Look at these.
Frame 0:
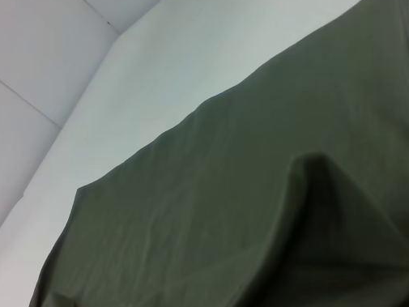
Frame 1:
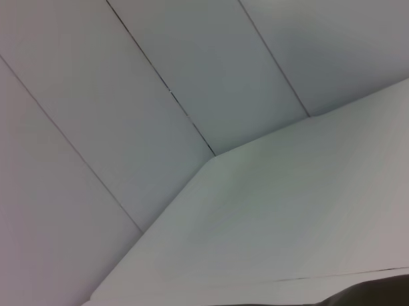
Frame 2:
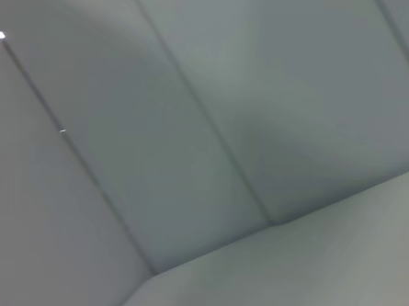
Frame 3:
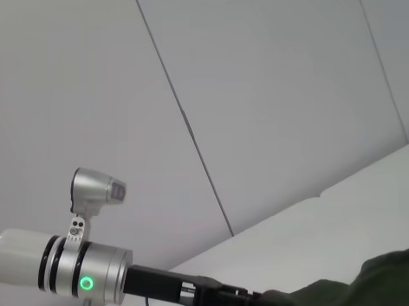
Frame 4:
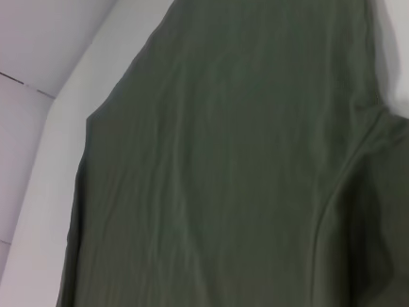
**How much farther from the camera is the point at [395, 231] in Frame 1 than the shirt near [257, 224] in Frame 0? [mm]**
96 millimeters

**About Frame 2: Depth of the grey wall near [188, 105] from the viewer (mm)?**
1148 millimeters

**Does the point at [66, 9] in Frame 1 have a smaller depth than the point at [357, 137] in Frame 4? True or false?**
False

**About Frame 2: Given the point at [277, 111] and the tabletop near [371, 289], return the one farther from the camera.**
The point at [277, 111]

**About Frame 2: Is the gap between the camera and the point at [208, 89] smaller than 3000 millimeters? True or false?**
True

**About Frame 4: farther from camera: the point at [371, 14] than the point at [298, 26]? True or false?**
False

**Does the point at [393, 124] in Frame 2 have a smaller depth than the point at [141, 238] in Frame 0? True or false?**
False

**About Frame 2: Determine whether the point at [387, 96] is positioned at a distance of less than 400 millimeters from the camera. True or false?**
False

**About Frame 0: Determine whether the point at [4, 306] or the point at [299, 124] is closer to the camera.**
The point at [299, 124]

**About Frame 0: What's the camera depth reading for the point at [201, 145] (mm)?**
549 millimeters

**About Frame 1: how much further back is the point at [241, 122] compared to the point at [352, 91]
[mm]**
236 millimeters

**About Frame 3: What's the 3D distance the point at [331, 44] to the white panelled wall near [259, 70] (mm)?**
148 millimeters

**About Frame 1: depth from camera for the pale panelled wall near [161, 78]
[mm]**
1259 millimeters

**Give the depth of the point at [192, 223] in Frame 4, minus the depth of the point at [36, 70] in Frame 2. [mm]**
-852 millimeters

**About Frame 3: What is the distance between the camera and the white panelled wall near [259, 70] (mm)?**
903 millimeters

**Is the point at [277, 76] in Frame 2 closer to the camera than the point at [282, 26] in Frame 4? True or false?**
False

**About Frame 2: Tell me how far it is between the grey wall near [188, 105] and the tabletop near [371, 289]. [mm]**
585 millimeters

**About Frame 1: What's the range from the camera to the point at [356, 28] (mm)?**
875 millimeters

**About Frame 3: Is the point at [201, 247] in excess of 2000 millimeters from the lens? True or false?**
False

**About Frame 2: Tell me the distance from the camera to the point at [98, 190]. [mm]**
1356 millimeters

